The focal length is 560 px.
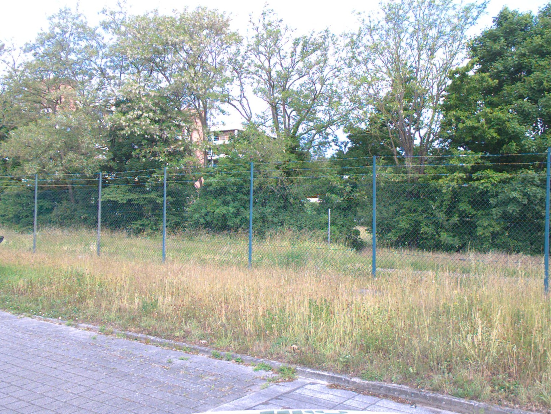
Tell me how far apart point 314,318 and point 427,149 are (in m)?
20.4

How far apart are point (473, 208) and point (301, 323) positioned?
16.2m

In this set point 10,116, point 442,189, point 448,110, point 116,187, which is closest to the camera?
point 442,189

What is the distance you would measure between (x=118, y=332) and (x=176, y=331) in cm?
70

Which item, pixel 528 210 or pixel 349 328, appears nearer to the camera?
pixel 349 328

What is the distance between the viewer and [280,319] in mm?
6190

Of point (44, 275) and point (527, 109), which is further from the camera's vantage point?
point (527, 109)

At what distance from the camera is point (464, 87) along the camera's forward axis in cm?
2196

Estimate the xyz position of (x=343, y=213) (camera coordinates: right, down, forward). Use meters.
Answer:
(3.42, 0.29, 27.94)

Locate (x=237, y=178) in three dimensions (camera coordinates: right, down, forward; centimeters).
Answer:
(-190, -135, 2789)

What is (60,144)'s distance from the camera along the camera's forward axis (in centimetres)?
2996

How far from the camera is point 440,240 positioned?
2257 centimetres

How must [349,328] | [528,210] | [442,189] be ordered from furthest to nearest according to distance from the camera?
1. [442,189]
2. [528,210]
3. [349,328]

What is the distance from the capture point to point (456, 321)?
6.25 metres

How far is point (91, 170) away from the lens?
30.4m

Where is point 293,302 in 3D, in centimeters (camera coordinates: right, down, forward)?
(21, 106, 651)

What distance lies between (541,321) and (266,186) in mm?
23319

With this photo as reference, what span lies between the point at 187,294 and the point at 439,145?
18890 millimetres

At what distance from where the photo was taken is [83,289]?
28.3 ft

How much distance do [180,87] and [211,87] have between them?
4747 millimetres

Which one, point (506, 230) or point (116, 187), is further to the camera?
point (116, 187)

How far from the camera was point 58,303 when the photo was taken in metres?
8.17

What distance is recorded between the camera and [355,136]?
2900 cm
